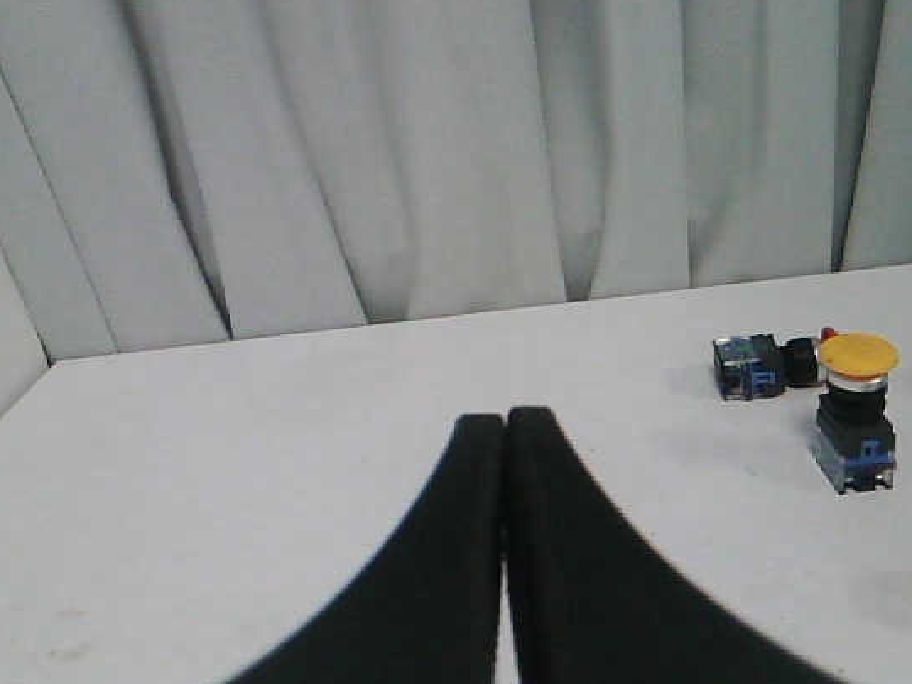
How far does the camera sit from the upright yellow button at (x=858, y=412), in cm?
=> 40.8 centimetres
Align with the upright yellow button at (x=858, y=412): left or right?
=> right
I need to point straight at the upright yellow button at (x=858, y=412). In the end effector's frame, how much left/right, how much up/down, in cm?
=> 16.7 centimetres right, 13.8 centimetres down
